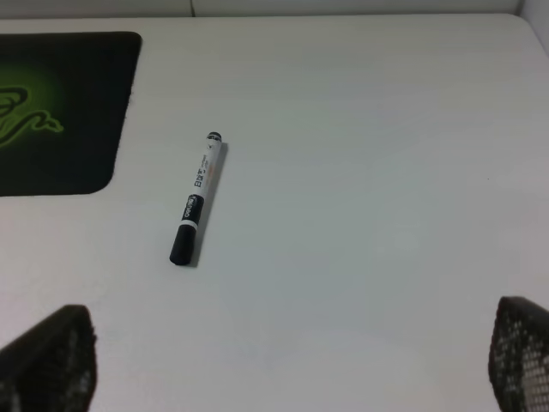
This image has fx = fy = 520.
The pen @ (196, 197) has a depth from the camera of 44.3 centimetres.
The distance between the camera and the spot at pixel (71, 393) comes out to 10.7 centimetres.
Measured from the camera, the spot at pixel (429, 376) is 36.0 centimetres away.
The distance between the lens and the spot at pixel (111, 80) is 55.3 centimetres.
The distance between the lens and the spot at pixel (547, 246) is 42.2 centimetres.
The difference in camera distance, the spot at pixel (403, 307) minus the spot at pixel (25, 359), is 29.9 centimetres.
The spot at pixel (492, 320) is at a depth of 38.4 centimetres.
